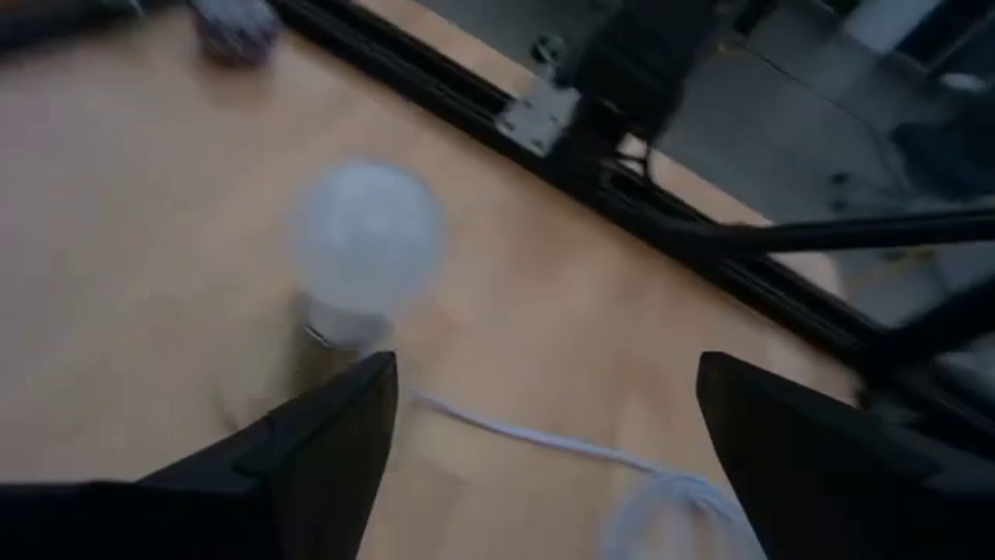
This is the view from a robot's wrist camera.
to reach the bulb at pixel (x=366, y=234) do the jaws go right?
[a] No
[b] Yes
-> [a]
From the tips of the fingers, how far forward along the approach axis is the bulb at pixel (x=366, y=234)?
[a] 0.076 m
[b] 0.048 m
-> [a]
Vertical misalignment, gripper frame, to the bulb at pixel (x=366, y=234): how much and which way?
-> Up by 0.011 m
